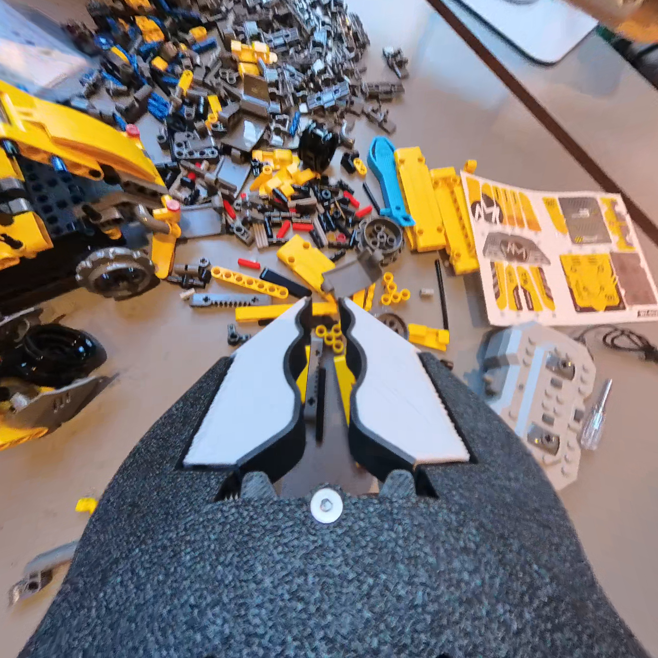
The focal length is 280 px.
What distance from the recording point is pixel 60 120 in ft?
0.455

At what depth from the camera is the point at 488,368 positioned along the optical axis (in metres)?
0.204

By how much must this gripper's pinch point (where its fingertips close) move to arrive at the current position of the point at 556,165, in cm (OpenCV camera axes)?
(22.5, -14.7, 12.0)

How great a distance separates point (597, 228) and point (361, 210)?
0.747 feet

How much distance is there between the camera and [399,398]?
79mm

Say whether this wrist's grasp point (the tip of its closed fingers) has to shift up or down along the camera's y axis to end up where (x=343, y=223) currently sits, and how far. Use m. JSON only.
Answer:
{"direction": "up", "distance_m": 0.072}

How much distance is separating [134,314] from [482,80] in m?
0.397

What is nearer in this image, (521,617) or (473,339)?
(521,617)

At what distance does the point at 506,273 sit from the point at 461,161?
11.9cm

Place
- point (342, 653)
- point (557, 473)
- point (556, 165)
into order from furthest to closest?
point (556, 165)
point (557, 473)
point (342, 653)

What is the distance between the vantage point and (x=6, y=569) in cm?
14.6

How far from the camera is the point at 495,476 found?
0.060 meters

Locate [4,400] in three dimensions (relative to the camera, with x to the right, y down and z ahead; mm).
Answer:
(-162, 36, 138)

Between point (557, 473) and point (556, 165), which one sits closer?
point (557, 473)

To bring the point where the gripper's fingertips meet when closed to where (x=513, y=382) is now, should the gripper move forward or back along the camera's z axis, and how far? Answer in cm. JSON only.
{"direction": "forward", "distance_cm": 2.3}

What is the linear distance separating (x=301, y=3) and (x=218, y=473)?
15.65 inches

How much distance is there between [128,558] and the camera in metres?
0.047

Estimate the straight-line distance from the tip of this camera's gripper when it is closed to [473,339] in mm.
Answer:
132

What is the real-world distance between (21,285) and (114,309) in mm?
45

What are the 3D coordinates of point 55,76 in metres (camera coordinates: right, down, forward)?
(-0.218, -0.201, 0.220)

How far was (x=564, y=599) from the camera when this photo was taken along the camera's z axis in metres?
0.041

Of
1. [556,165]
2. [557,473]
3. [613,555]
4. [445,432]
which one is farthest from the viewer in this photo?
[556,165]

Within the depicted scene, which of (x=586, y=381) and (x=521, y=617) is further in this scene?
(x=586, y=381)

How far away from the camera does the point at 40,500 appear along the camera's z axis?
0.510 feet

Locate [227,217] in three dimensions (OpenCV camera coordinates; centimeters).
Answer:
(-7.7, -8.4, 20.8)

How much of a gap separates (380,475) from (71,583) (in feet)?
0.204

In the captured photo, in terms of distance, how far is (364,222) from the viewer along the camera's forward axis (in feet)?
0.718
